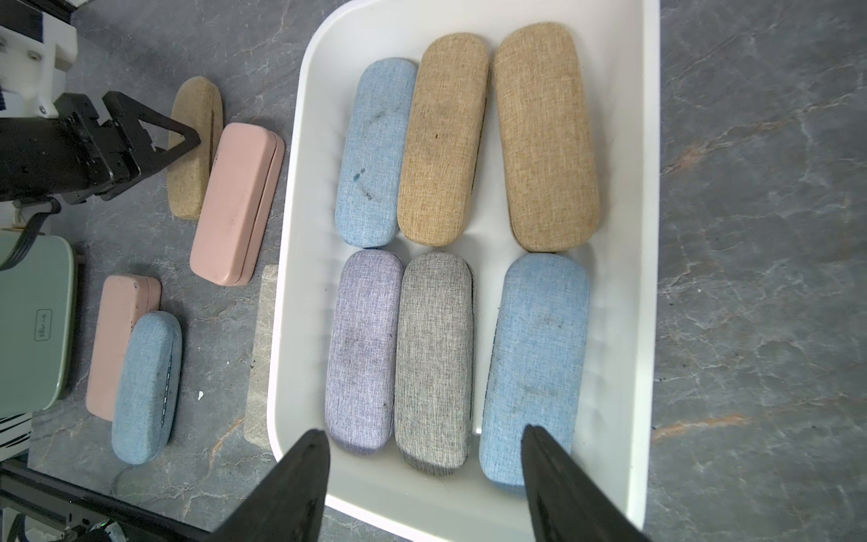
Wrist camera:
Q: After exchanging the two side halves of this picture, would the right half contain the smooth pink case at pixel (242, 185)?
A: yes
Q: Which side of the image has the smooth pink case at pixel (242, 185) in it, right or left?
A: left
